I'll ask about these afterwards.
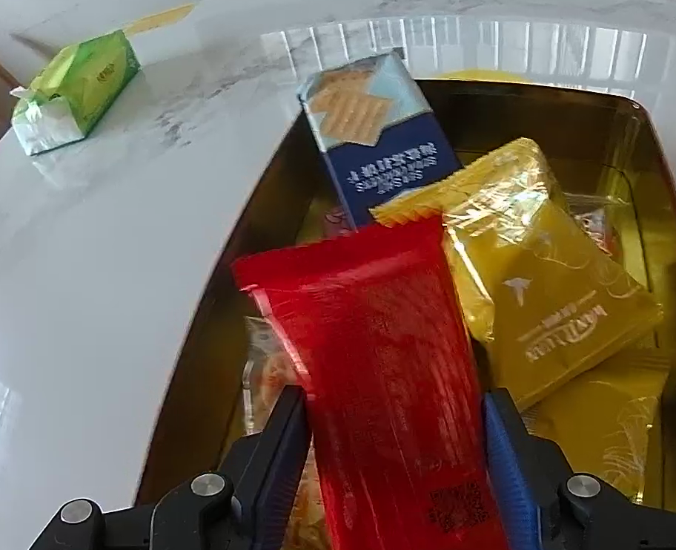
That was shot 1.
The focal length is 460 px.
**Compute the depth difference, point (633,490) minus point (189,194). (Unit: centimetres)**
-17.1

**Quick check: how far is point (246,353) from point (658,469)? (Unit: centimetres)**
17.1

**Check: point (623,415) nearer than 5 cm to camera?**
No

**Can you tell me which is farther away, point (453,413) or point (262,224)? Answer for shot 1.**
point (262,224)

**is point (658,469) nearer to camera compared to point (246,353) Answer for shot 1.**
Yes

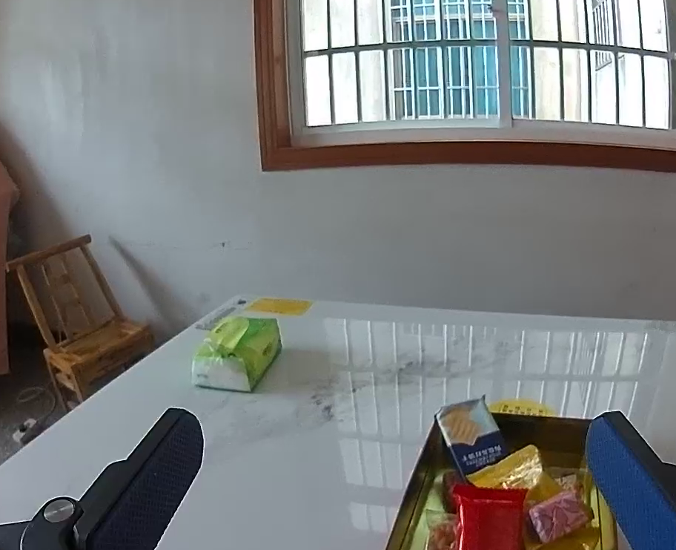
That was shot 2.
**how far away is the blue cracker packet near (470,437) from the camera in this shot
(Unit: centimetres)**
39.7

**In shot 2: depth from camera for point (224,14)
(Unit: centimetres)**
132.0

